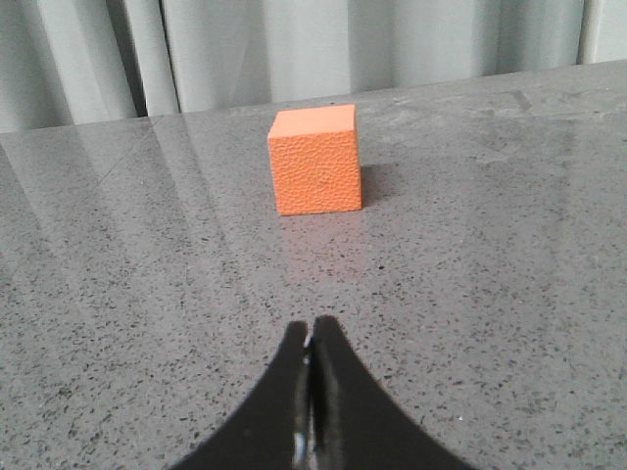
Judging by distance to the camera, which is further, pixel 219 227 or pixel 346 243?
pixel 219 227

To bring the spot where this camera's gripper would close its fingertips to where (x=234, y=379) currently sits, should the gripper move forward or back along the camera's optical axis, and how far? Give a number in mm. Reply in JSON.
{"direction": "forward", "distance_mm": 97}

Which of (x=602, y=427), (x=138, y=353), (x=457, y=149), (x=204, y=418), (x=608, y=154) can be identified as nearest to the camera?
(x=602, y=427)

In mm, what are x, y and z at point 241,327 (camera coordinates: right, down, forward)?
(-35, 52, 244)

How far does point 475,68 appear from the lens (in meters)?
0.639

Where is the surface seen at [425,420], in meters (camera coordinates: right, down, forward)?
(0.044, 0.074, 0.184)

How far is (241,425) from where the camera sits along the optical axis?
0.234ft

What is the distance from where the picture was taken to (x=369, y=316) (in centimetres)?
23.9

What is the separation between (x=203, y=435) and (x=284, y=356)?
4.63 inches

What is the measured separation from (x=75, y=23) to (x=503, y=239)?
561 mm

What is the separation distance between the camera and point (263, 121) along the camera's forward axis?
0.568 m

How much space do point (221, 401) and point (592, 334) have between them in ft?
0.532

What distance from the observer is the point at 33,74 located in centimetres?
65.6

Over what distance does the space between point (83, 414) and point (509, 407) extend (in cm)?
17.3

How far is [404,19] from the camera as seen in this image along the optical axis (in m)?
0.611

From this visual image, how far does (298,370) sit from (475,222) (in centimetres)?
24.7

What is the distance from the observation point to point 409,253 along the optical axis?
28.6 centimetres

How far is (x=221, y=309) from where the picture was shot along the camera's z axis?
0.258 m

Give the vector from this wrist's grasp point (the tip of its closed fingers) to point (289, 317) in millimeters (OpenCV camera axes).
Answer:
(-14, 16, 129)

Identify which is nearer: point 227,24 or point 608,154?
point 608,154

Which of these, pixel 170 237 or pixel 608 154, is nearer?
pixel 170 237

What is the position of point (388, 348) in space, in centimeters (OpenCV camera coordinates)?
(3.5, 5.6, 21.9)

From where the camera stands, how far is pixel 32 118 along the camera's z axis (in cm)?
67.1

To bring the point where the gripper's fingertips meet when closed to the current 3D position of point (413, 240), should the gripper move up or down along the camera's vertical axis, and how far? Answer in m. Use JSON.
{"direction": "up", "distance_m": 0.022}

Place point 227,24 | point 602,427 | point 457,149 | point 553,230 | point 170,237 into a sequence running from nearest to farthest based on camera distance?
point 602,427 → point 553,230 → point 170,237 → point 457,149 → point 227,24

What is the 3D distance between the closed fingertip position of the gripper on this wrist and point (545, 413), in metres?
0.112

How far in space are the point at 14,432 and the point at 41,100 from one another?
0.591 meters
